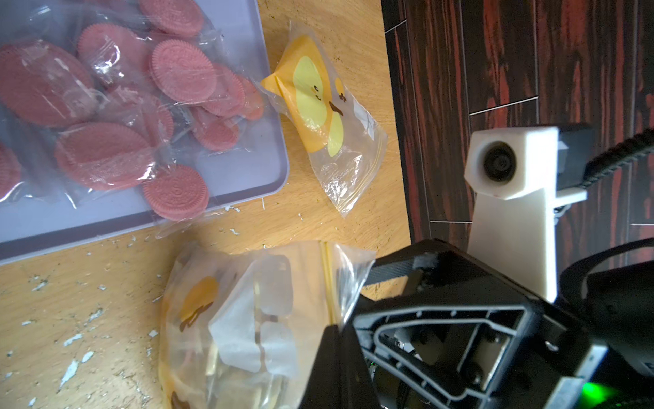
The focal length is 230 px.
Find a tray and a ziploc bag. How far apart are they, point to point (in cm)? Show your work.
Tray: at (237, 173), depth ≈ 24.3 cm
Ziploc bag: at (343, 137), depth ≈ 28.9 cm
Difference across the image ≈ 12.5 cm
Depth difference = 28.9 - 24.3 = 4.6 cm
Total distance = sqrt(difference across the image^2 + depth difference^2) = sqrt(12.5^2 + 4.6^2) = 13.3 cm
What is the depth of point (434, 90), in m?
0.520
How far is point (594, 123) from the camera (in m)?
0.388
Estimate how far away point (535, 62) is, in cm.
41.0
